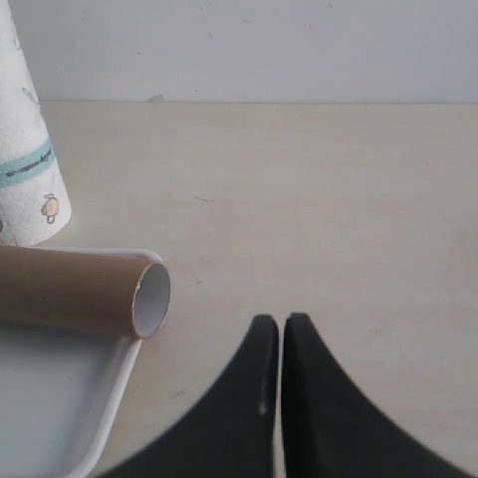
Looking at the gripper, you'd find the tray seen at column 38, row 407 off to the left in this shot.
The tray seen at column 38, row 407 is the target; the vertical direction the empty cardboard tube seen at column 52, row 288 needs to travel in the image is down.
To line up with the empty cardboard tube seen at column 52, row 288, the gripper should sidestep left.
